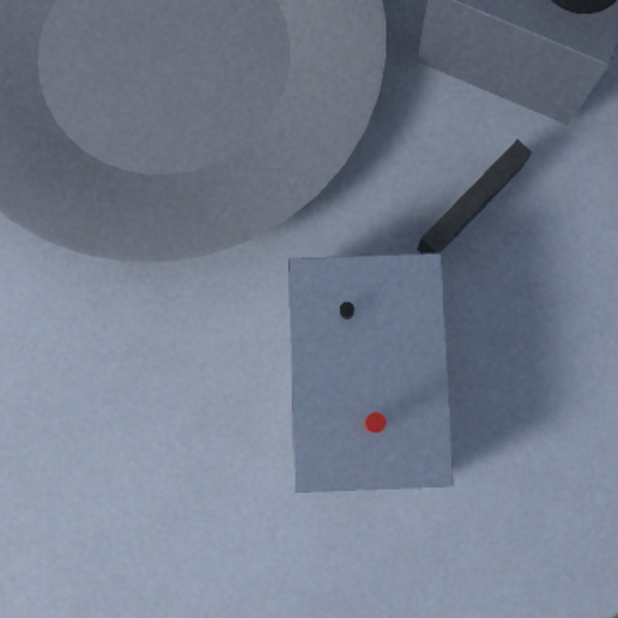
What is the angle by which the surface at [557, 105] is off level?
90°
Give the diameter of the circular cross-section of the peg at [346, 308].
0.6 cm
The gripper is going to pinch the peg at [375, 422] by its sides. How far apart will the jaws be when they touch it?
0.7 cm
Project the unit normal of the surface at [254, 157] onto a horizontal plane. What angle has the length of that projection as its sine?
21°
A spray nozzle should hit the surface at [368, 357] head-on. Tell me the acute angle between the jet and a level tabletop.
90°
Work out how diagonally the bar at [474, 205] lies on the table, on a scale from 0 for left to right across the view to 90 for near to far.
46°
